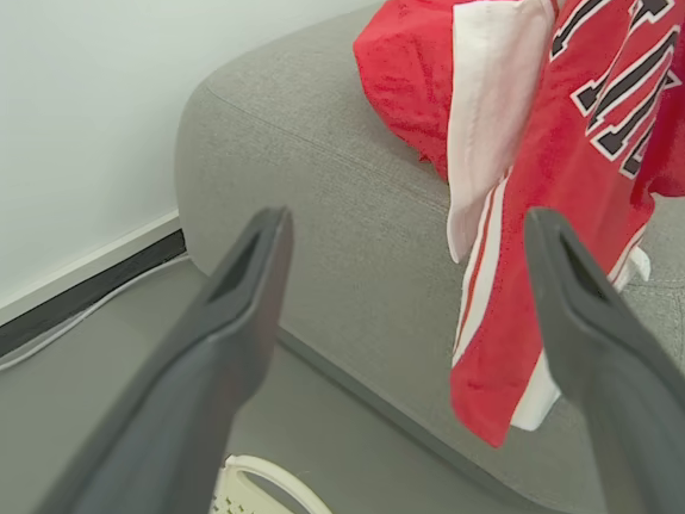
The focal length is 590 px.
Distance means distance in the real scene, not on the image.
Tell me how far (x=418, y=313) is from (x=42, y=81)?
0.423 meters

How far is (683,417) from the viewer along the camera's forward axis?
69 mm

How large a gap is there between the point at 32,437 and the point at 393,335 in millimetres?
378

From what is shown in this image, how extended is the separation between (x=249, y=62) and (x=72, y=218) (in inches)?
10.85

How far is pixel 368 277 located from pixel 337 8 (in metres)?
0.509

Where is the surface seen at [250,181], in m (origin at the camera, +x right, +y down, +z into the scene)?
(-0.079, -0.065, 0.505)

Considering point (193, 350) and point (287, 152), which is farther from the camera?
point (287, 152)

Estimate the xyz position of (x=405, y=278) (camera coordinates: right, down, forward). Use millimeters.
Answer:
(46, 15, 427)

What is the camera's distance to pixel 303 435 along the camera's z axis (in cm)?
59.8

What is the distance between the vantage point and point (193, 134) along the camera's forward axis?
553 millimetres

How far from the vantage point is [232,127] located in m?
0.515

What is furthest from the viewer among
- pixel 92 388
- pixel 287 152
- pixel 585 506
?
pixel 92 388

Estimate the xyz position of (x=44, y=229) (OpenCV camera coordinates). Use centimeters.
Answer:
(-31.8, -3.0, 64.3)

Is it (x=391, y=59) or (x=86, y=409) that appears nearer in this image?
(x=391, y=59)

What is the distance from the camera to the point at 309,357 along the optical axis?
24.01 inches

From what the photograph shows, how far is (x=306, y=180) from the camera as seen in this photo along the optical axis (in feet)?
1.531

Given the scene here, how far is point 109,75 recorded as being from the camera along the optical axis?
0.609 metres

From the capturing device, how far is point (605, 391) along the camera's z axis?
0.077m

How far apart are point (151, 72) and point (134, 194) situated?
15.0cm

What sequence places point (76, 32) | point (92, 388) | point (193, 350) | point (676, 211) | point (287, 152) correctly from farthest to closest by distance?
point (92, 388) → point (76, 32) → point (287, 152) → point (676, 211) → point (193, 350)

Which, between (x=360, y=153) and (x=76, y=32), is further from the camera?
(x=76, y=32)

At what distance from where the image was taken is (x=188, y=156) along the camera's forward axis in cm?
56.1

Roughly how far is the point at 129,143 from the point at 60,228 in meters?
0.118
